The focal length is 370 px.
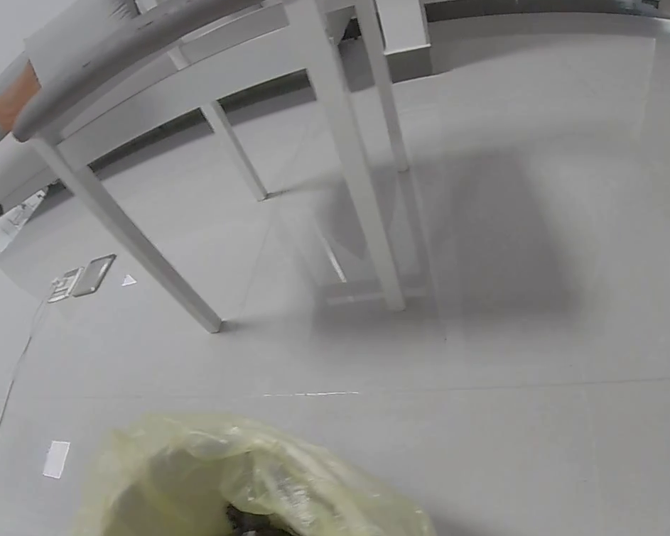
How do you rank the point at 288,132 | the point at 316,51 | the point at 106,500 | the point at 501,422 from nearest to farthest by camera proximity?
the point at 106,500 < the point at 316,51 < the point at 501,422 < the point at 288,132

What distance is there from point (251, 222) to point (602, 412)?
2.475 feet

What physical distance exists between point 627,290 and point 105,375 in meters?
0.95

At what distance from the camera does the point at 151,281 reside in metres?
0.84

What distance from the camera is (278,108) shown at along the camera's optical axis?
1294 mm

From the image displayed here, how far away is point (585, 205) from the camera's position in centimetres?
57.3

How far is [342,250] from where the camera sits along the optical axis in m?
0.67

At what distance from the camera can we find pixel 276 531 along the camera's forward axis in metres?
0.30

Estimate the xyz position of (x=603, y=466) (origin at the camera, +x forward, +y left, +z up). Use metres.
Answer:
(0.303, -0.300, -0.204)

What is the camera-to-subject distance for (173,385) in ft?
1.95

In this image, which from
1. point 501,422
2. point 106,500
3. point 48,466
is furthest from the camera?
point 48,466

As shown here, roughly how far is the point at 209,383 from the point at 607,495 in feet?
1.91

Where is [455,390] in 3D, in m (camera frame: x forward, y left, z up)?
(0.427, -0.152, -0.149)

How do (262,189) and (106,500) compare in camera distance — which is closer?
(106,500)

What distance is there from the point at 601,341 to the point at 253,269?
23.83 inches

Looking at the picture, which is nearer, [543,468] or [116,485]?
[116,485]

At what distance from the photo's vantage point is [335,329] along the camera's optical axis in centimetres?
55.8

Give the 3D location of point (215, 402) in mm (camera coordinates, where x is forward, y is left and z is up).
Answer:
(543, 192, -203)

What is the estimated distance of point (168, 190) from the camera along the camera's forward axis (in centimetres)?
115.6

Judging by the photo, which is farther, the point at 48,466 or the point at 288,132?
the point at 288,132

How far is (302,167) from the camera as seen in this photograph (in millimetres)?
937

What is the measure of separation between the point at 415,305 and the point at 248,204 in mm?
531

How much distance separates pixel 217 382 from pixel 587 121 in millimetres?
956
